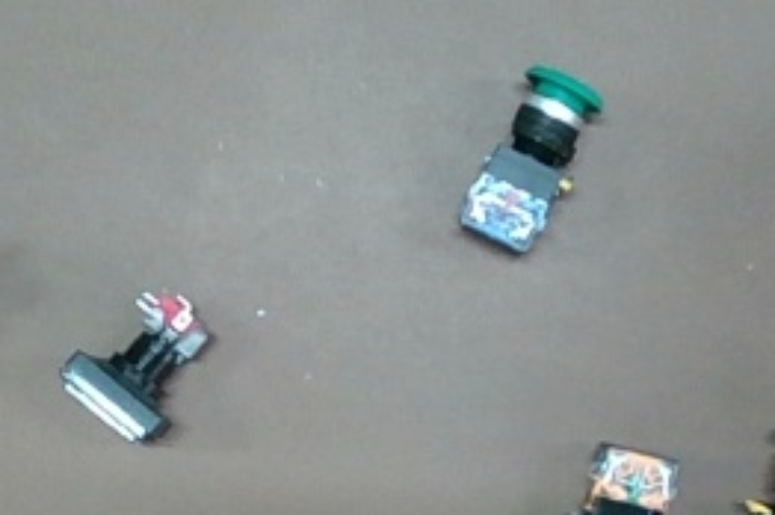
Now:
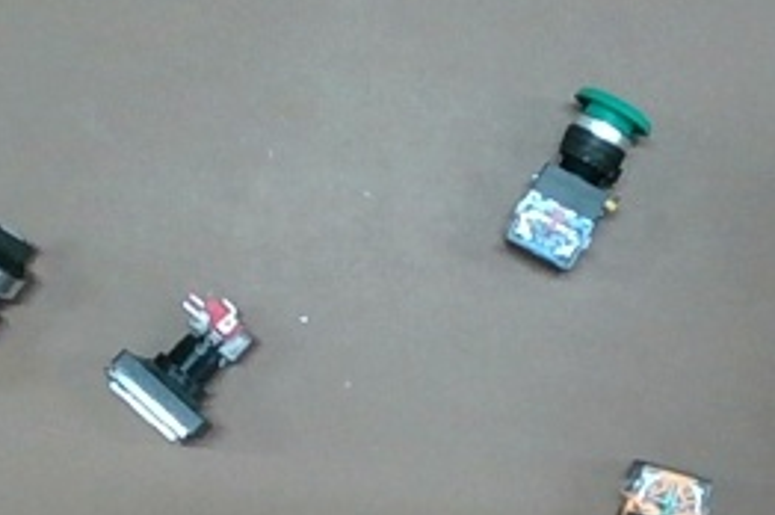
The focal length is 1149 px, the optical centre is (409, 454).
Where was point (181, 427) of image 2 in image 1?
[139, 427]
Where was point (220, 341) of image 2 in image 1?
[175, 339]
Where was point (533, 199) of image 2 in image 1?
[487, 182]
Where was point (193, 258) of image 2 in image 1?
[146, 256]
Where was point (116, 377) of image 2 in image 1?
[71, 379]
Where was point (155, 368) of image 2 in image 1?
[110, 368]
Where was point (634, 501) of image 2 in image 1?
[601, 484]
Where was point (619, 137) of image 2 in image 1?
[572, 116]
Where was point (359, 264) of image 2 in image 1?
[314, 255]
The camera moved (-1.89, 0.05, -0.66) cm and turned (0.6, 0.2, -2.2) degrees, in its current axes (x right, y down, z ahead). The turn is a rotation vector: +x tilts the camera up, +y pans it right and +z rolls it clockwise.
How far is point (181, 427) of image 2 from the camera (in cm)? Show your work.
In image 1: (139, 427)
Lens distortion: small
With the camera's turn undone = (139, 427) rotated by (-0.6, -0.2, 2.2) degrees = (136, 429)
Parallax in x = 136 − 181 = -45 px
Pixels from centre = 136 − 409 = -273 px
Depth = (focal length × move right − pixels from centre × move ahead) / parallax = (1149 × (-1.89) − (-273) × (-0.66)) / (-45) = (-2171.61 − 180.18) / (-45) = -2351.79 / (-45) = 52.3 cm
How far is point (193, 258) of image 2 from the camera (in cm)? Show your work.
In image 1: (146, 256)
Lens distortion: small
With the camera's turn undone = (146, 256) rotated by (-0.6, -0.2, 2.2) degrees = (150, 258)
Parallax in x = 150 − 193 = -43 px
Pixels from centre = 150 − 409 = -259 px
Depth = (focal length × move right − pixels from centre × move ahead) / parallax = (1149 × (-1.89) − (-259) × (-0.66)) / (-43) = (-2171.61 − 170.94) / (-43) = -2342.55 / (-43) = 54.5 cm
